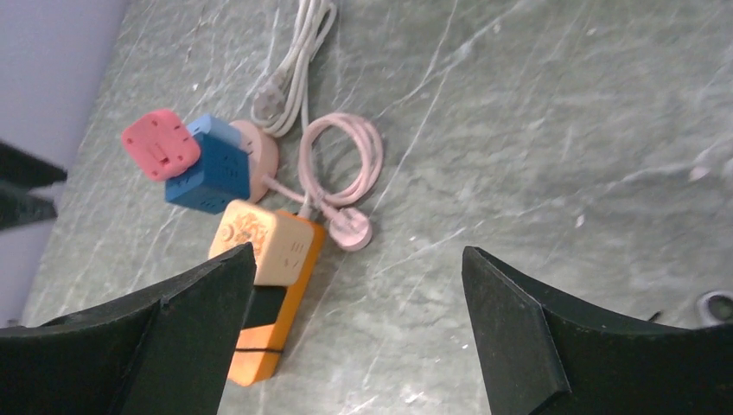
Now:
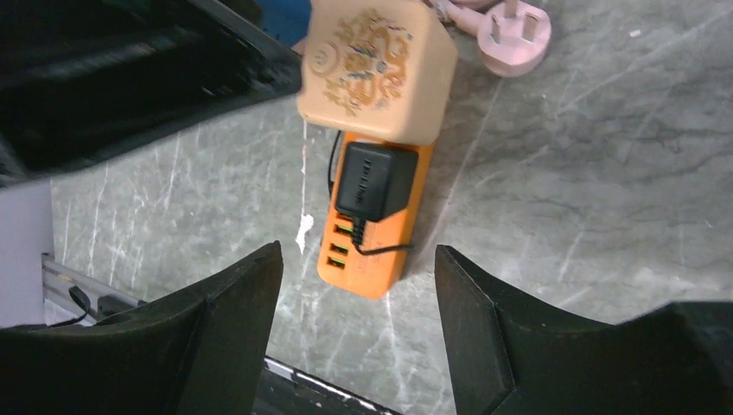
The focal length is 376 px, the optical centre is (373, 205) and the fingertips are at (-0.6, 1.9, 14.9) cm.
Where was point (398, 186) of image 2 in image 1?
[260, 309]
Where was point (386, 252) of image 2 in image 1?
[257, 352]
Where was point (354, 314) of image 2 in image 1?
[238, 400]
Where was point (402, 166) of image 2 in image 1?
[264, 297]
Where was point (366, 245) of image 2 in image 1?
[240, 344]
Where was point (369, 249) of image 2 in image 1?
[242, 348]
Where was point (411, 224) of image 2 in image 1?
[283, 335]
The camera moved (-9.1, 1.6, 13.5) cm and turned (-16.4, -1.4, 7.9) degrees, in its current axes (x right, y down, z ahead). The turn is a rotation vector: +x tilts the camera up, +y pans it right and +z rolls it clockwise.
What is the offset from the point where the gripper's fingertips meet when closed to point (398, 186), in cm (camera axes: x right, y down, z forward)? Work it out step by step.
Same point in image 1: (260, 309)
Lens distortion: small
With the camera's turn undone = (260, 309) rotated by (16.4, 1.4, -7.9) degrees = (282, 212)
Disparity in x = 282 − 398 = -116 px
Pixels from centre = 282 − 373 = -91 px
Depth = (focal length × move right − pixels from centre × move ahead) ÷ disparity = (376 × (-9.1) − (-91) × 13.5) ÷ (-116) = (-3421.6 − (-1228.5)) ÷ (-116) = -2193.1 ÷ (-116) = 18.9 cm
Right of the camera = (x − centre x) × depth ÷ focal length = (398 − 373) × 18.9 ÷ 376 = 1.3 cm
Down from the camera = (y − centre y) × depth ÷ focal length = (186 − 205) × 18.9 ÷ 376 = -1.0 cm
Offset = (right, down, depth) − fingertips = (1.3, -1.0, 18.9) − (-0.6, 1.9, 14.9) = (1.9, -2.9, 4.0) cm
Would closing now pinch that exact spot? no
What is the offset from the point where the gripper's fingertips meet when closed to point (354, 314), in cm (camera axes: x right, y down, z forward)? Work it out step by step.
Same point in image 1: (238, 400)
Lens distortion: small
With the camera's turn undone = (238, 400) rotated by (16.4, 1.4, -7.9) degrees = (279, 291)
Disparity in x = 279 − 354 = -75 px
Pixels from centre = 279 − 373 = -94 px
Depth = (focal length × move right − pixels from centre × move ahead) ÷ disparity = (376 × (-9.1) − (-94) × 13.5) ÷ (-75) = (-3421.6 − (-1269)) ÷ (-75) = -2152.6 ÷ (-75) = 28.7 cm
Right of the camera = (x − centre x) × depth ÷ focal length = (354 − 373) × 28.7 ÷ 376 = -1.5 cm
Down from the camera = (y − centre y) × depth ÷ focal length = (314 − 205) × 28.7 ÷ 376 = 8.3 cm
Offset = (right, down, depth) − fingertips = (-1.5, 8.3, 28.7) − (-0.6, 1.9, 14.9) = (-0.9, 6.4, 13.8) cm
Would closing now pinch that exact spot? no
